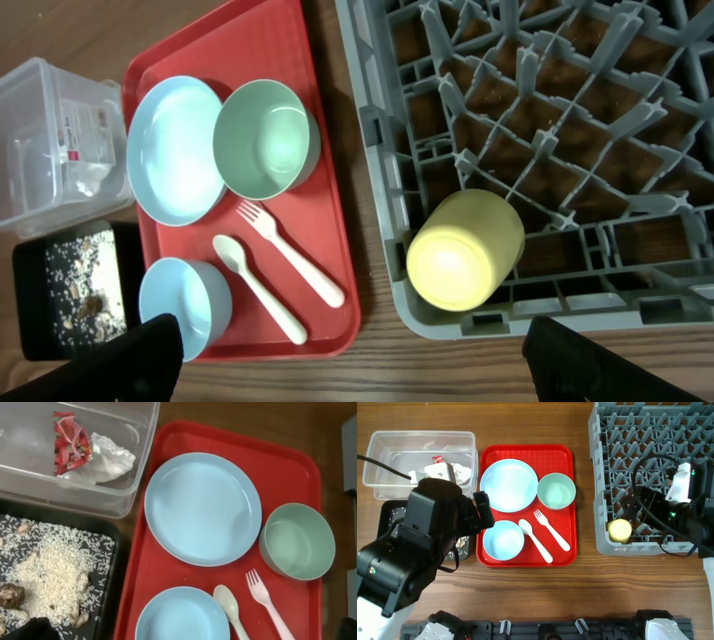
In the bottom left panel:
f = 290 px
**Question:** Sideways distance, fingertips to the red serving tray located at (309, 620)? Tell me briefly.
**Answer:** Approximately 17.4 centimetres right.

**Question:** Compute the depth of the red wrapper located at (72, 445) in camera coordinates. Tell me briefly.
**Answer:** That's 40.2 centimetres.

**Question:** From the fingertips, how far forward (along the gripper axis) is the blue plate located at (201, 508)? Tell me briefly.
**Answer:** 35.9 centimetres or so.

